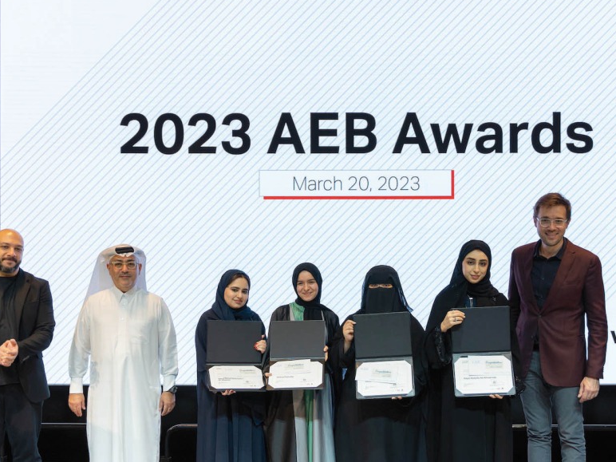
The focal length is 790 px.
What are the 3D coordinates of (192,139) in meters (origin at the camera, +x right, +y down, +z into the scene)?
(-0.78, -0.63, 5.44)

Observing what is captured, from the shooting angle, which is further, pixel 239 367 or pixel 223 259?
pixel 223 259

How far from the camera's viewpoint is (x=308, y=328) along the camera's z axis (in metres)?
3.76

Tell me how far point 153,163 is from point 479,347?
281 cm

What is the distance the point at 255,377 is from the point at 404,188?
6.62 feet

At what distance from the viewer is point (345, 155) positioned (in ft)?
17.6

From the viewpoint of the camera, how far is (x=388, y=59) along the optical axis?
535cm

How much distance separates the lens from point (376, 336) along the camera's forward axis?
3.64m

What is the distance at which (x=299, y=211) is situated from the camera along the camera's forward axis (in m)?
5.36

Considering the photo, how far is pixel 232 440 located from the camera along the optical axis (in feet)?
13.0

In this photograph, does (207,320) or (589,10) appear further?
(589,10)

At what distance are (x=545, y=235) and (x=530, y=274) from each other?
21 centimetres

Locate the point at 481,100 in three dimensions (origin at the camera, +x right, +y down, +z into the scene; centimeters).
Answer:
(119, -90, 530)

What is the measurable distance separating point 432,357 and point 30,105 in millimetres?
3410

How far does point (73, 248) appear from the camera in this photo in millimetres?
5473

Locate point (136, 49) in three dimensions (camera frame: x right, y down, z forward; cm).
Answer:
(-117, -125, 546)

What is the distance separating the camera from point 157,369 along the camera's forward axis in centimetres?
426

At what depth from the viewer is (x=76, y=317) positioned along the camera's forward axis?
549 centimetres

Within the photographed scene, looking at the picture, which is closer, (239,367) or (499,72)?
(239,367)

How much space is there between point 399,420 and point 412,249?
1.71m

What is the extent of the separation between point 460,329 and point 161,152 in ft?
8.86
